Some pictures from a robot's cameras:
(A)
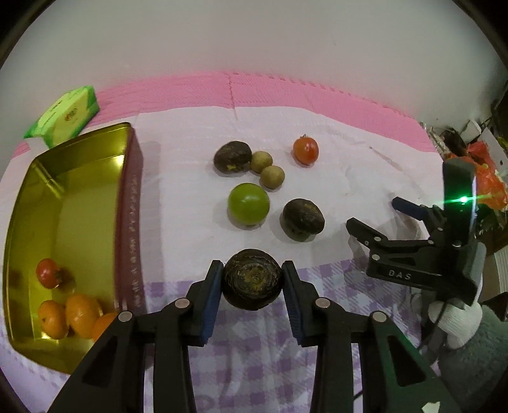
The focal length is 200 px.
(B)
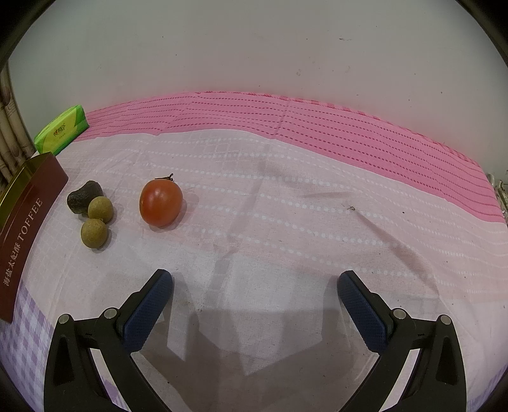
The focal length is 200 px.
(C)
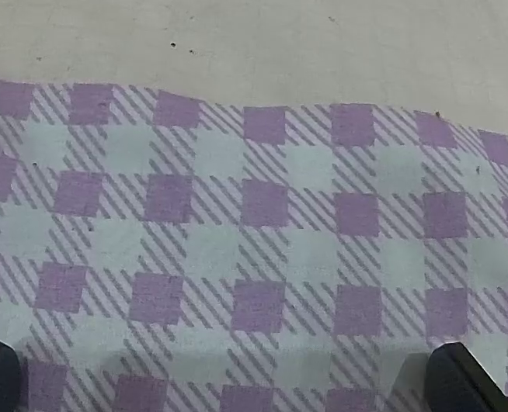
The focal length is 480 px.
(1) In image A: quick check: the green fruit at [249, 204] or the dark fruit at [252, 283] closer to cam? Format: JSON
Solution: {"value": "dark fruit"}
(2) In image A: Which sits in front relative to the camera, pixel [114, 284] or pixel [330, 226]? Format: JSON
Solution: {"value": "pixel [114, 284]"}
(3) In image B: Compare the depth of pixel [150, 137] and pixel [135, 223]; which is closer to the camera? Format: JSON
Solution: {"value": "pixel [135, 223]"}
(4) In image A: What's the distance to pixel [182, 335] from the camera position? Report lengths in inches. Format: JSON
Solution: {"value_in": 2.4}
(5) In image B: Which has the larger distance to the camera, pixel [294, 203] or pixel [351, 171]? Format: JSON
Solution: {"value": "pixel [351, 171]"}
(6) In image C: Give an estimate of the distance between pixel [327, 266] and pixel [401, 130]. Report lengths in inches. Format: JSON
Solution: {"value_in": 1.9}
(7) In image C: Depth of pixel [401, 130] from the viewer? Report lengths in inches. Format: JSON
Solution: {"value_in": 5.4}
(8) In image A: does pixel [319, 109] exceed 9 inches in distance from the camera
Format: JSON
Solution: {"value": true}
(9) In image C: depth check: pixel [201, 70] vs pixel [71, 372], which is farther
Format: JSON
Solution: {"value": "pixel [201, 70]"}
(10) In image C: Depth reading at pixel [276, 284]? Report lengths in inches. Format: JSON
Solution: {"value_in": 4.8}
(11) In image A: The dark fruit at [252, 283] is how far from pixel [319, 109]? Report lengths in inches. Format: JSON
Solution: {"value_in": 13.4}
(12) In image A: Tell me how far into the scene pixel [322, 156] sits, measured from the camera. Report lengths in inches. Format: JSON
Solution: {"value_in": 9.7}
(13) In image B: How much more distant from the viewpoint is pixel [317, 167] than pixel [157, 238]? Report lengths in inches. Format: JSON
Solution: {"value_in": 1.5}
